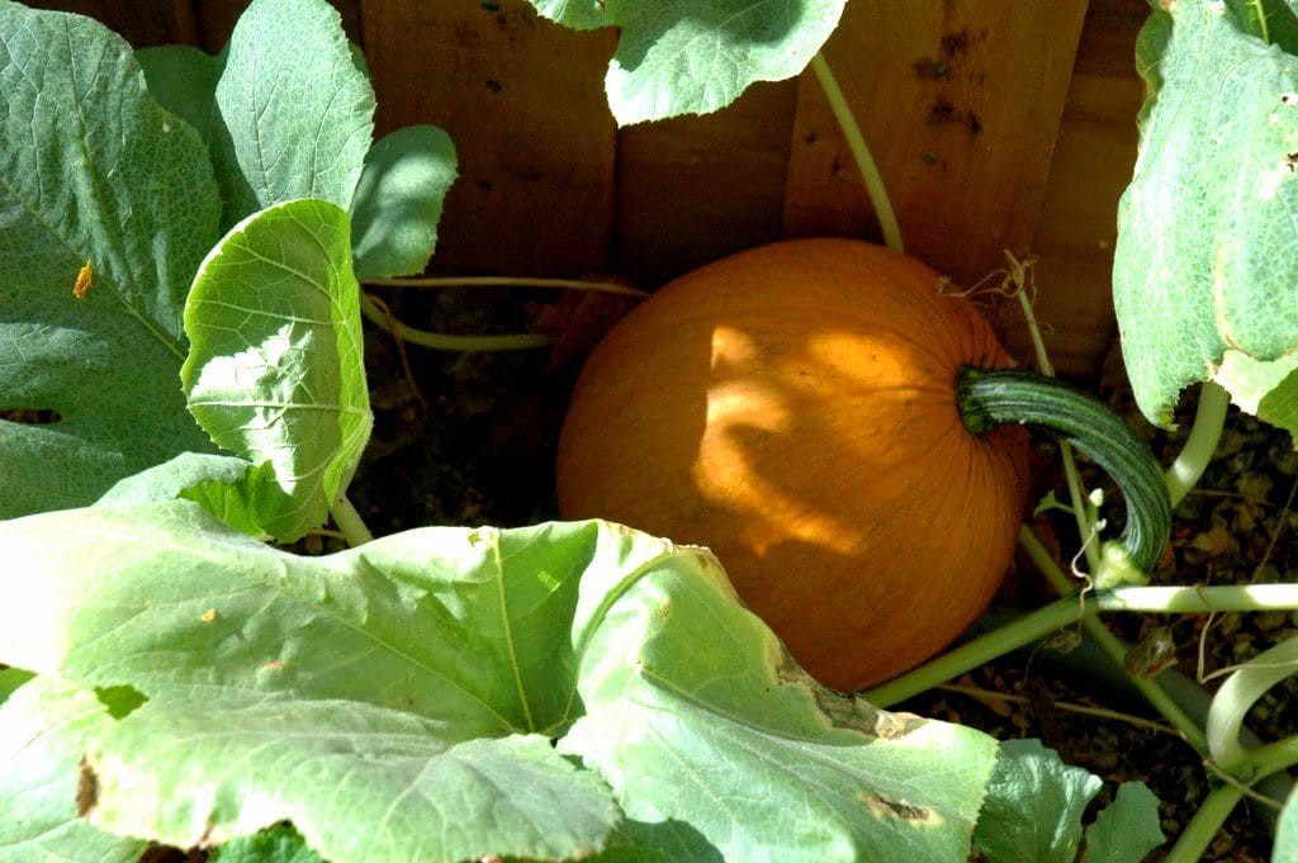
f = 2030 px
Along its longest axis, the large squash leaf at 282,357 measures 0.163 metres.
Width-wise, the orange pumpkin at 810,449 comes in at 0.264 metres.
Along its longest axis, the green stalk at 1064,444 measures 0.197 metres.
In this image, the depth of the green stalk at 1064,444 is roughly 1.226 metres.
